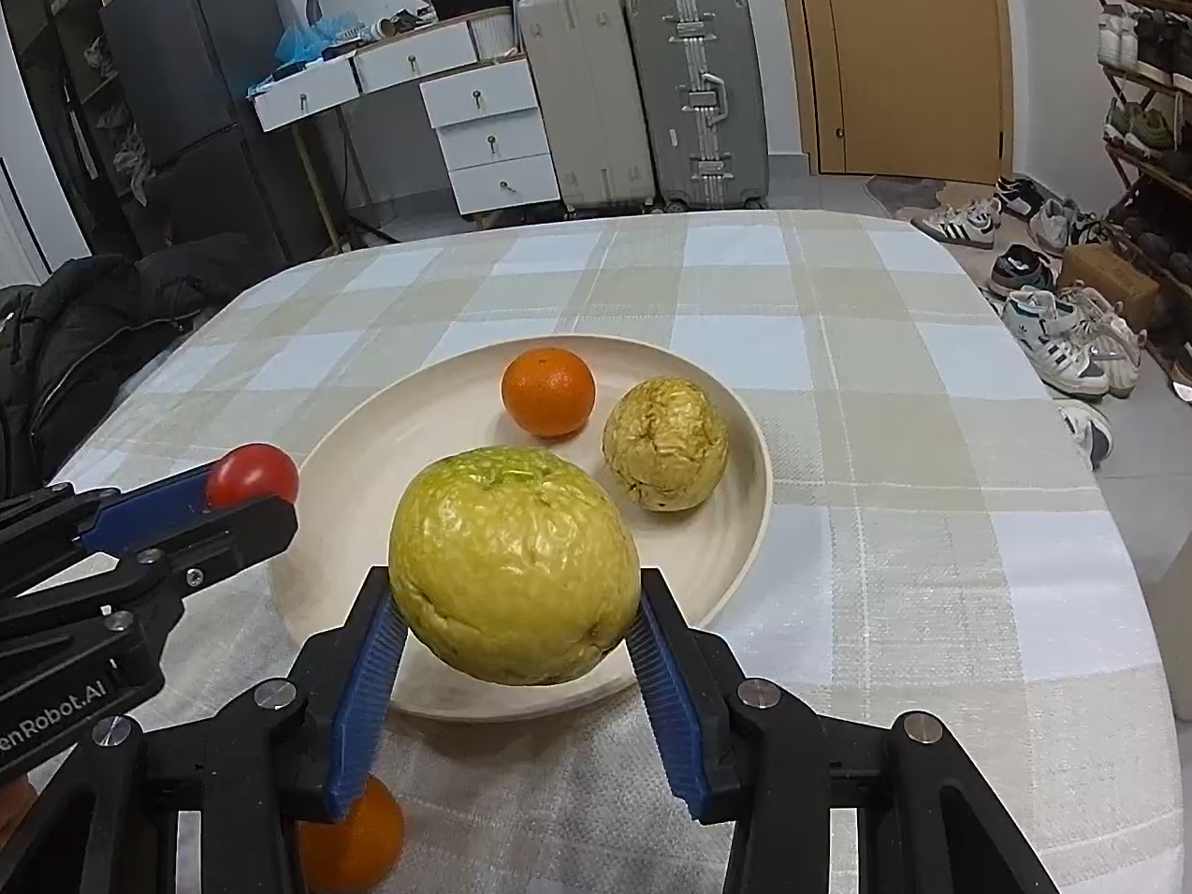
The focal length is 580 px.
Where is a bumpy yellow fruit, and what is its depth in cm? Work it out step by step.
Pixel: (666, 441)
Edge pixels: (634, 387), (701, 503)
Apparent size = sqrt((701 - 634)^2 + (503 - 387)^2) = 134 px
Actual size: about 4.8 cm
Distance from the camera = focal length * actual size / apparent size = 580 * 4.8 / 134 = 20.8 cm
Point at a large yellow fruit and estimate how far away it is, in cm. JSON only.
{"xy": [511, 555], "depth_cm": 9.2}
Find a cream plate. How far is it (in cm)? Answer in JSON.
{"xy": [438, 411], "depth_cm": 29.3}
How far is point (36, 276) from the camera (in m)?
2.564
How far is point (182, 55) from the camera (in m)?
1.831
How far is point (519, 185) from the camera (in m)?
1.995
